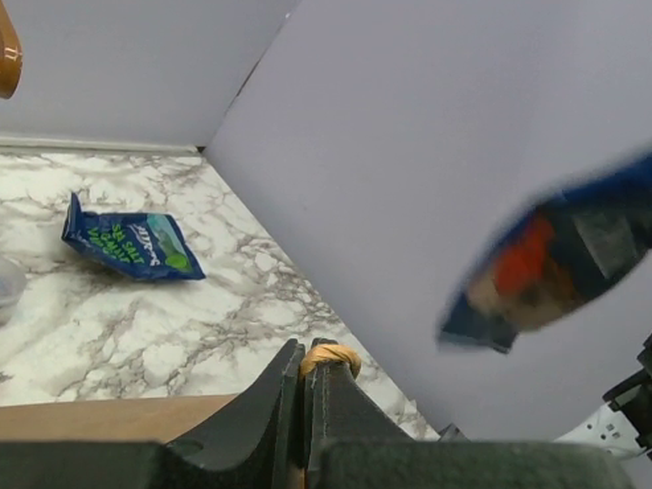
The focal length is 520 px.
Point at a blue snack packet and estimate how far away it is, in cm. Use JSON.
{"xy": [139, 245], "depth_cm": 70.3}
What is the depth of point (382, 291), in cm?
94.8
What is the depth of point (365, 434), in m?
0.079
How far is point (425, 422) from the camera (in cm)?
90.7
